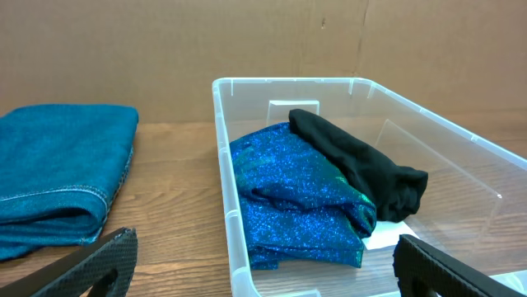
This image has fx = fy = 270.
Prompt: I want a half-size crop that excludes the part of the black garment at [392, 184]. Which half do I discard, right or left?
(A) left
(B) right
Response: B

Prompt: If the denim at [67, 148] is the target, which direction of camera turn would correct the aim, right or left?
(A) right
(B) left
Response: B

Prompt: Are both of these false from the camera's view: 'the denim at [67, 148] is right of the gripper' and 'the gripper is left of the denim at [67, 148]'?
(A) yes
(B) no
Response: A

